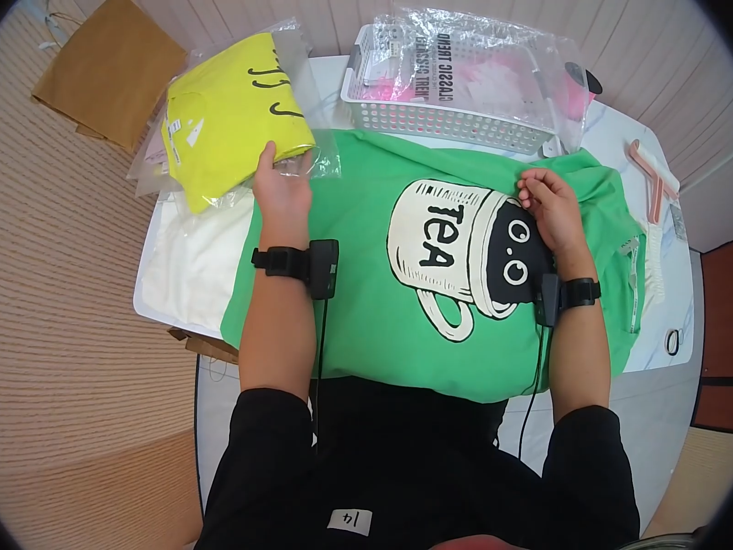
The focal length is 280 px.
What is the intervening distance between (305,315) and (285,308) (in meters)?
0.028

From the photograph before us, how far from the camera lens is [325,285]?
323mm

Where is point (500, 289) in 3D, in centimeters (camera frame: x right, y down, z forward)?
(17.5, 2.0, 34.2)

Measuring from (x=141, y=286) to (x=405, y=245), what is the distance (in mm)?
441

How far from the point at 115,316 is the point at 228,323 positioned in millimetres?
649

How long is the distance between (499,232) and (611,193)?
0.715ft

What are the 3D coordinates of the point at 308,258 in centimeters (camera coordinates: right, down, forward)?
(-6.6, -1.9, 31.9)

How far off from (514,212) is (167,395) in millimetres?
1255

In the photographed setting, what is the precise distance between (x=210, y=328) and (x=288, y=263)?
0.575 feet

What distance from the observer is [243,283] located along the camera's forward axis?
1.255ft

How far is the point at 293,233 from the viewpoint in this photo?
1.079 feet

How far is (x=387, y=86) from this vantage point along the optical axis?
1.365 feet

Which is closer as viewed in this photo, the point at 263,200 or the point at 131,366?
the point at 263,200

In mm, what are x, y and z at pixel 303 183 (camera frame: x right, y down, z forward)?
(-85, -124, 364)

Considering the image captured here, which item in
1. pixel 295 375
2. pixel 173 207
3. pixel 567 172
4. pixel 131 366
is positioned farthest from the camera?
pixel 131 366

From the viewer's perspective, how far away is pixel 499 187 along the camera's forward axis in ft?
1.199

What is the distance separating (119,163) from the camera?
1.778ft

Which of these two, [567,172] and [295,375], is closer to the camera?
[295,375]

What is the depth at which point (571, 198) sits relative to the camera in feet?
0.951

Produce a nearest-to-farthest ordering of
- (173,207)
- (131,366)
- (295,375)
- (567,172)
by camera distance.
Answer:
1. (295,375)
2. (567,172)
3. (173,207)
4. (131,366)

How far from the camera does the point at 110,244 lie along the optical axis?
588 millimetres

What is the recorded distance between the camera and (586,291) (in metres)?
0.275

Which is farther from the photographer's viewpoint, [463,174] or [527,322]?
[463,174]
